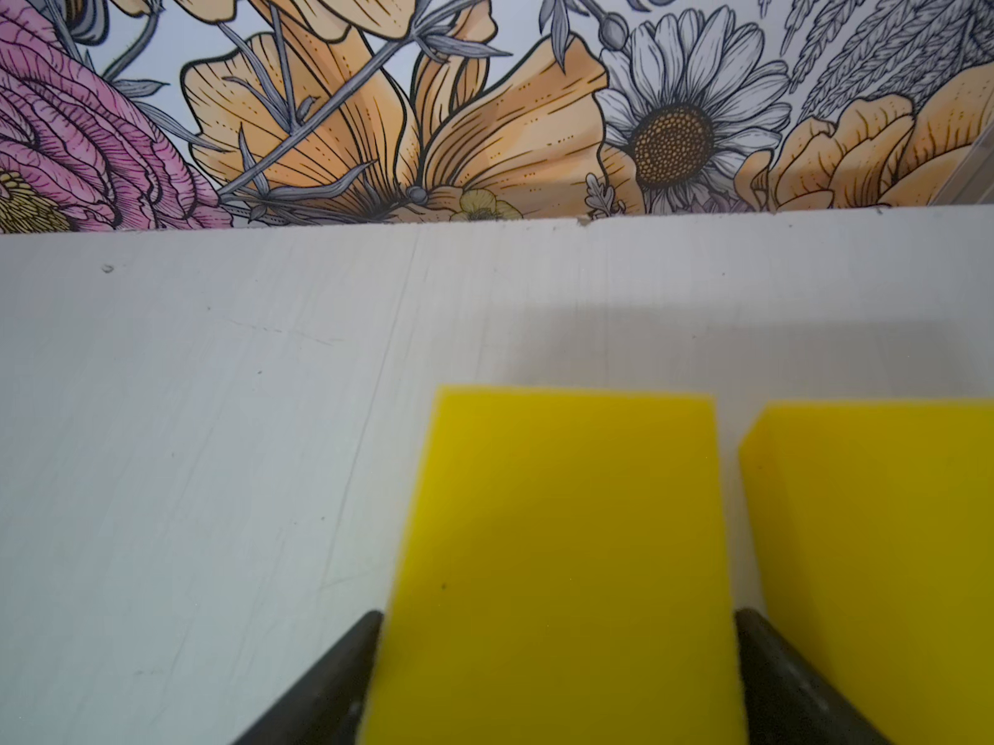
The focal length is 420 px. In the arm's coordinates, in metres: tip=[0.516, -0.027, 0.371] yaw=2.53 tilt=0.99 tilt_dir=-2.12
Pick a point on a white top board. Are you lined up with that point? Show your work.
White top board: pixel (207, 379)
Going straight down, the gripper lands at: (559, 635)
Offset right in the image ≈ -0.129 m
Offset up in the image ≈ 0.079 m
Image right, in the arm's axes = (cos(yaw), sin(yaw)) = (cos(2.53), sin(2.53)) = (-0.819, 0.574)
Image up, in the arm's axes = (-sin(yaw), cos(yaw)) = (-0.574, -0.819)
Move = offset right · image right + offset up · image up = -0.129 · (-0.819, 0.574) + 0.079 · (-0.574, -0.819) = (0.060, -0.139) m
Goal = tip + move = (0.516, -0.027) + (0.060, -0.139) = (0.576, -0.166) m
Distance to move = √(0.060² + (-0.139)²) = 0.151 m
Lined up (within 0.02 m)? 0.151 ≥ 0.02, so no
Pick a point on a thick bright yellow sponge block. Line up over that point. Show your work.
Thick bright yellow sponge block: pixel (962, 560)
Going straight down, the gripper lands at: (559, 635)
Offset right in the image ≈ 0.082 m
Offset up in the image ≈ 0.011 m
Image right, in the arm's axes = (cos(yaw), sin(yaw)) = (cos(2.53), sin(2.53)) = (-0.819, 0.574)
Image up, in the arm's axes = (-sin(yaw), cos(yaw)) = (-0.574, -0.819)
Move = offset right · image right + offset up · image up = 0.082 · (-0.819, 0.574) + 0.011 · (-0.574, -0.819) = (-0.073, 0.038) m
Goal = tip + move = (0.516, -0.027) + (-0.073, 0.038) = (0.443, 0.011) m
Distance to move = √((-0.073)² + 0.038²) = 0.082 m
Already lined up (within 0.02 m)? 0.082 ≥ 0.02, so no
